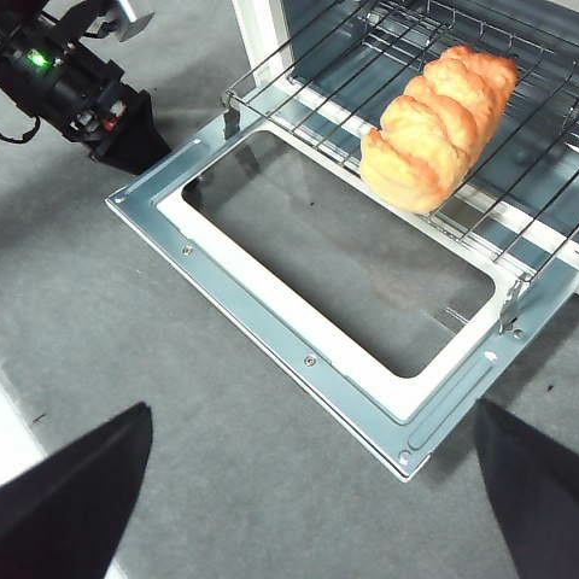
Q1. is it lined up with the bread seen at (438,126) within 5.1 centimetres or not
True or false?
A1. false

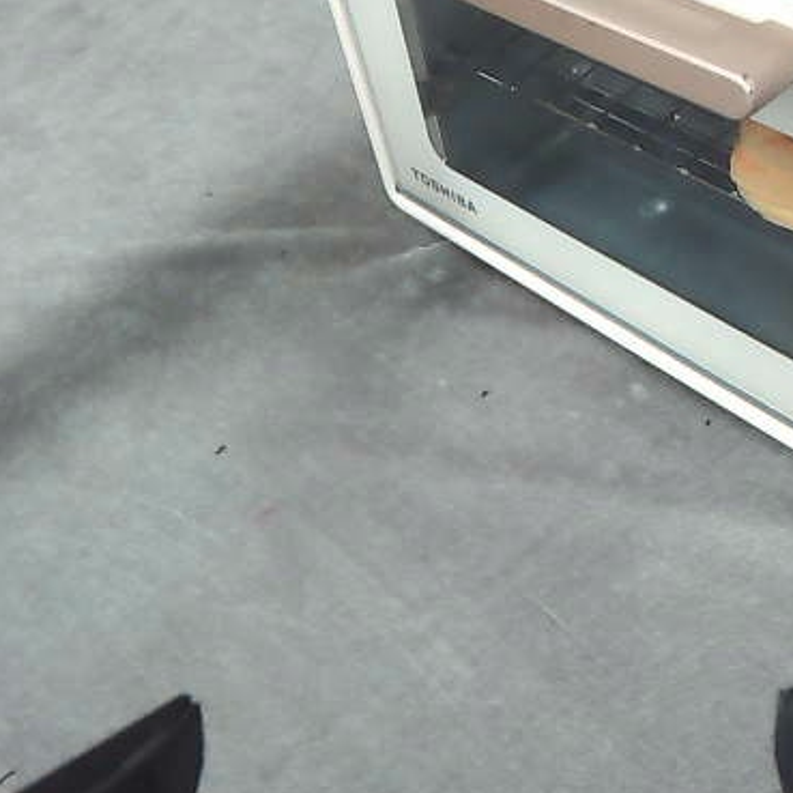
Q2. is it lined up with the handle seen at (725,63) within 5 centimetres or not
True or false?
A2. false

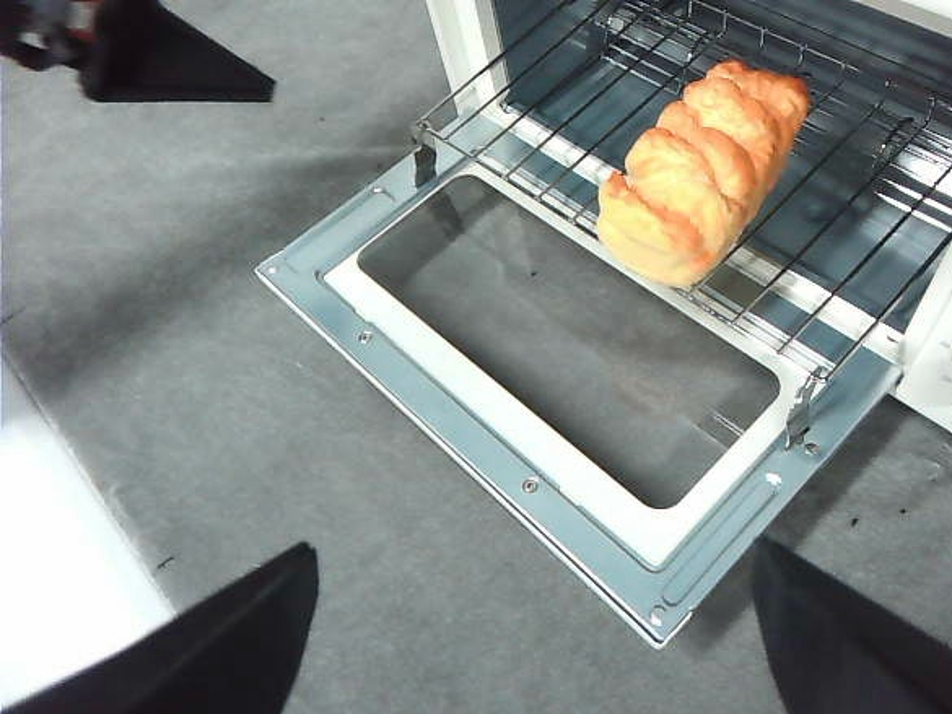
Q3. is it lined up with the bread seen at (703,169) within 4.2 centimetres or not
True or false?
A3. false

